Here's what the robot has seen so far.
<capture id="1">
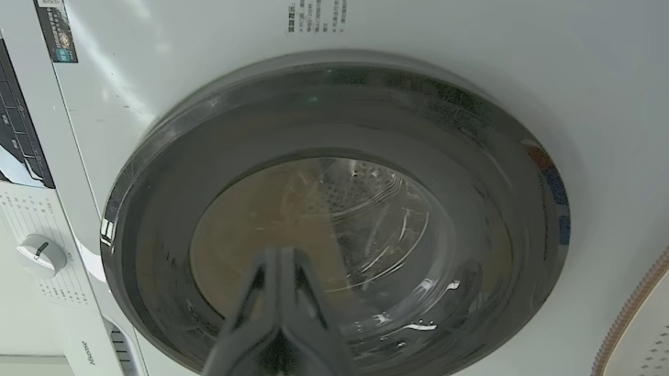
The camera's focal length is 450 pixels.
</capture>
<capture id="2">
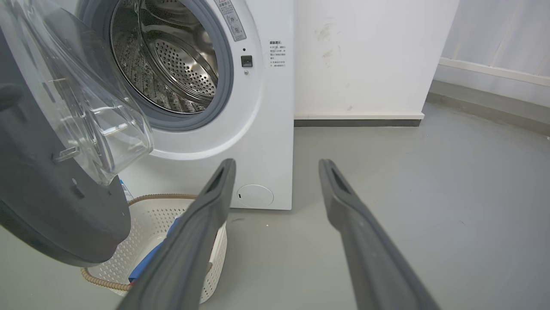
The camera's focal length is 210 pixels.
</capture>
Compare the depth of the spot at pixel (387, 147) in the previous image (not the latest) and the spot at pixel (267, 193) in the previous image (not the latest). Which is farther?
The spot at pixel (267, 193) in the previous image (not the latest).
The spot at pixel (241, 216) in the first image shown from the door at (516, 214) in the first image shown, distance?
28 cm.
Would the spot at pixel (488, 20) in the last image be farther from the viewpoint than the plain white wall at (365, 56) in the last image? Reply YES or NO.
YES.
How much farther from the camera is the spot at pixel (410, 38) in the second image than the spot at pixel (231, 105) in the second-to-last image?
52 cm.
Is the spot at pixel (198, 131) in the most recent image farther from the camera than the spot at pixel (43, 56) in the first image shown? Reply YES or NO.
YES.
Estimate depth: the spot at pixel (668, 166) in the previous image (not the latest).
49 cm.
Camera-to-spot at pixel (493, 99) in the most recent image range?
126 cm.
